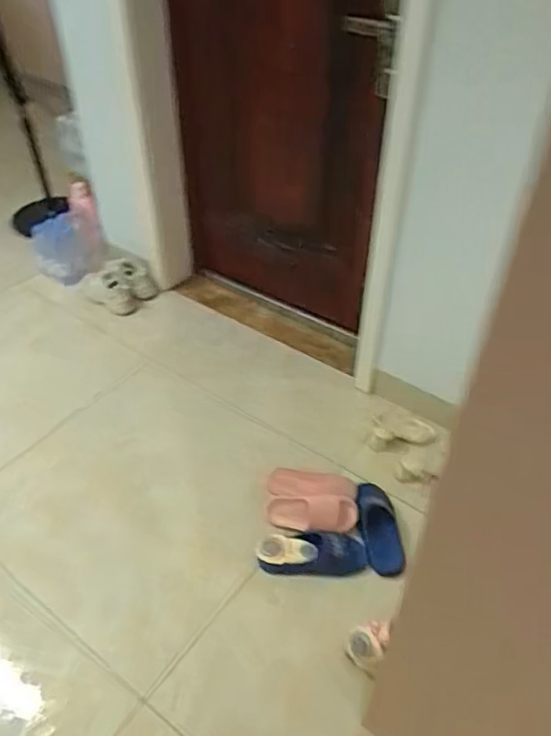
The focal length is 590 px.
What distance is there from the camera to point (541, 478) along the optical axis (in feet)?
3.674

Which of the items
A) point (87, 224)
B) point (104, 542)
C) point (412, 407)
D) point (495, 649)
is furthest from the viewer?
point (87, 224)

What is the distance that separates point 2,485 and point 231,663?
848 mm

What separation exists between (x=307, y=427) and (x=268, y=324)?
0.563 m

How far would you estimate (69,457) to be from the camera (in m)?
1.812

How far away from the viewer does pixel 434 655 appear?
1236 mm

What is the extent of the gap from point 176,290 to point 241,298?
304mm

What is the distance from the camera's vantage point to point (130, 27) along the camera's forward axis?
6.991ft

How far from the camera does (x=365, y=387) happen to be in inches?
74.20

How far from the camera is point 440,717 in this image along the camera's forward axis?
3.915ft

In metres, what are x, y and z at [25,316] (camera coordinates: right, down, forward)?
(-1.016, -0.210, 2.384)

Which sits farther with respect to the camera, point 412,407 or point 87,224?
point 87,224

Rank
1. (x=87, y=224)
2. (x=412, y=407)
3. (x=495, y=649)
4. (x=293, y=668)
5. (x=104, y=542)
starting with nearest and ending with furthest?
(x=495, y=649), (x=293, y=668), (x=104, y=542), (x=412, y=407), (x=87, y=224)

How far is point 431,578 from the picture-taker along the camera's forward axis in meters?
1.269

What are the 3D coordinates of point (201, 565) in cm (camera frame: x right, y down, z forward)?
(-18.6, 49.4, 147.1)

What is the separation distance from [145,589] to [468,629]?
751mm

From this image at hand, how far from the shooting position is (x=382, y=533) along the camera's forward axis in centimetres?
154.0

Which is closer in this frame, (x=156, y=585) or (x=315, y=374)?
(x=156, y=585)

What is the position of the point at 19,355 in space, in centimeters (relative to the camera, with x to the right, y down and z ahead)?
(-98.8, -4.9, 226.3)

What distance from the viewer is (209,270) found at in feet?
8.113

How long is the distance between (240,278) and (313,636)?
1.452m

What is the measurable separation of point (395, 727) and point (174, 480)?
2.753ft

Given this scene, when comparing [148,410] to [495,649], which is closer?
[495,649]
